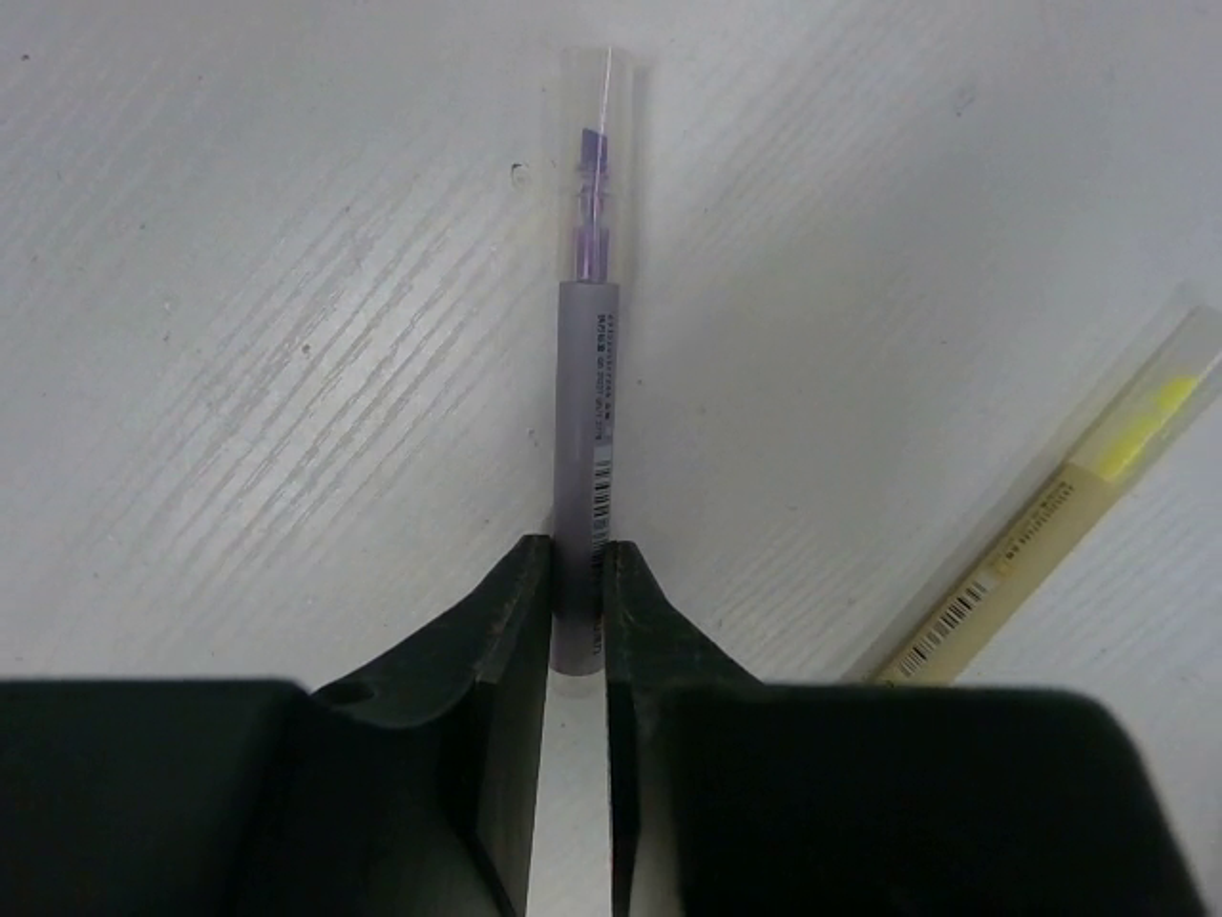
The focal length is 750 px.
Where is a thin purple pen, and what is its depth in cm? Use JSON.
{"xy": [585, 365], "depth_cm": 13.9}
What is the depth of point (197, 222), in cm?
13.8
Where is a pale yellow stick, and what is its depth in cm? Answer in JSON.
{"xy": [1068, 505], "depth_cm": 14.8}
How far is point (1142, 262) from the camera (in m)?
0.145
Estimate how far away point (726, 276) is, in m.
0.143
